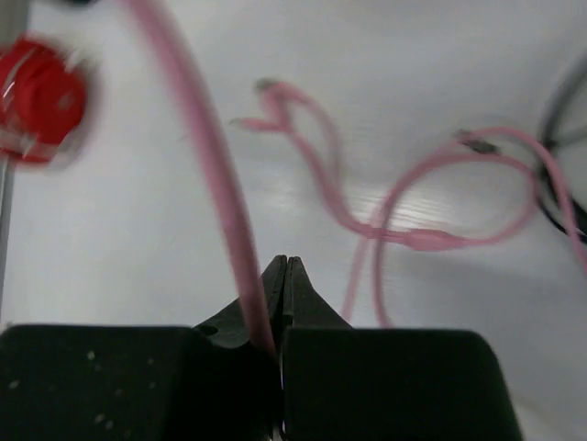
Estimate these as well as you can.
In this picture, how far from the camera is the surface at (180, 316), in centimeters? It's roughly 35.2 cm from the lens.
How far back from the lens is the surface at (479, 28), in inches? About 9.7 in.
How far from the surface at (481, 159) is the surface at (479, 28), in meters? The distance is about 0.091 m.
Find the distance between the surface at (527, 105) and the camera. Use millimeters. Depth: 233 mm.
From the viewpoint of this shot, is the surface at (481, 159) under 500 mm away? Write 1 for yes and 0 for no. 1
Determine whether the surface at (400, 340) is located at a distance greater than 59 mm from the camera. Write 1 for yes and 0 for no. 0
